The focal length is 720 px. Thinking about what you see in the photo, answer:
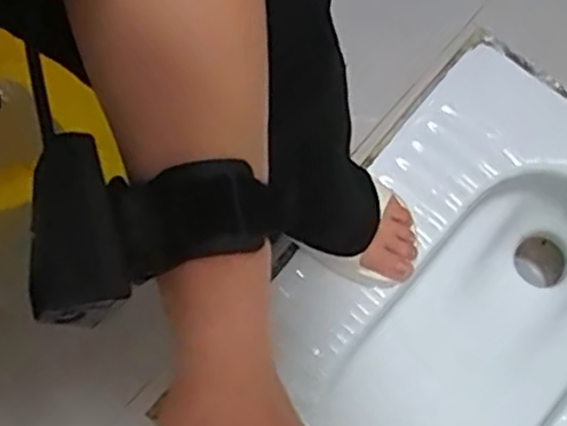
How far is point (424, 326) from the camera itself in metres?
0.858

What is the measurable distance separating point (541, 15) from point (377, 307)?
0.485 metres

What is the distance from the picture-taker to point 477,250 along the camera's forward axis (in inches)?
34.16

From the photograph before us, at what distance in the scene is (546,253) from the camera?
98.9 cm

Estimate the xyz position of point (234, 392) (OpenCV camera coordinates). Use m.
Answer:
(-0.018, 0.066, 0.262)

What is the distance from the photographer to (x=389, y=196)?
74.8 cm

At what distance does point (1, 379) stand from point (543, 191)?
624 millimetres

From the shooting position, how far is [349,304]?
2.491 feet

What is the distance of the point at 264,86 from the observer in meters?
0.312

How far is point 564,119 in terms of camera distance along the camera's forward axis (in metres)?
0.799

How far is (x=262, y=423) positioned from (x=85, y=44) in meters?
0.168

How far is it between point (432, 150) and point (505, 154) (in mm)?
81

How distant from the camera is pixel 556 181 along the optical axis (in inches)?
31.91

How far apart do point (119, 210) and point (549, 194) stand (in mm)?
654

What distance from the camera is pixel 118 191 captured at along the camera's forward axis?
0.938 feet

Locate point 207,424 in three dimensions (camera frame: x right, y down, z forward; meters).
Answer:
(-0.028, 0.078, 0.261)

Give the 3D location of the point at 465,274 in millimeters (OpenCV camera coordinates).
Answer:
(224, 75, 870)

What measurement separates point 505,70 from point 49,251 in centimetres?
65.5
